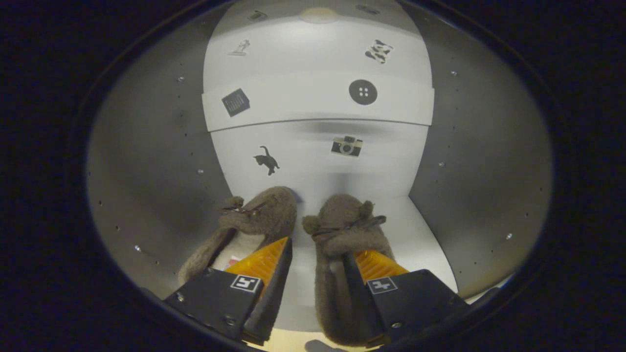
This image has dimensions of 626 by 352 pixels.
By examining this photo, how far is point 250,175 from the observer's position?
259mm

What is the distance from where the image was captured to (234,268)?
79mm

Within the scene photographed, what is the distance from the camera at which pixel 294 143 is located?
0.223 metres

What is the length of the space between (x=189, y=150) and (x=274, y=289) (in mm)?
218

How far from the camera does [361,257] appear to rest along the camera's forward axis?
107 mm

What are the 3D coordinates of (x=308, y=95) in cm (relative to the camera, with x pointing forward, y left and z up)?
(17.8, 1.2, 12.4)

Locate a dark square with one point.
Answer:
(235,102)

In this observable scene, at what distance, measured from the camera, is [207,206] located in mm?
205

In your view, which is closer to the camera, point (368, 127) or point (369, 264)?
point (369, 264)

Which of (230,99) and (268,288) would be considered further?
(230,99)

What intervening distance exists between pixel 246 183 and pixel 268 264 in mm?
209

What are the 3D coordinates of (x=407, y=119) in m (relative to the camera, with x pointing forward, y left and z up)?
(0.197, -0.137, 0.103)

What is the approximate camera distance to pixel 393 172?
26.1 centimetres

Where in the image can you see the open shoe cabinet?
(146, 162)

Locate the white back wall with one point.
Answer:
(313, 166)

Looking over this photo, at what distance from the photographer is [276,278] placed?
0.078 m

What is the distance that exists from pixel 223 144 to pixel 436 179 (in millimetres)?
352

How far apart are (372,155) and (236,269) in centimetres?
24.3

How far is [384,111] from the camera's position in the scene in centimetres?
19.2

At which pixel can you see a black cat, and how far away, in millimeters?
(267, 160), 241 millimeters

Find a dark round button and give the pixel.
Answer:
(363,92)

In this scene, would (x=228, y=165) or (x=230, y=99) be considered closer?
(x=230, y=99)
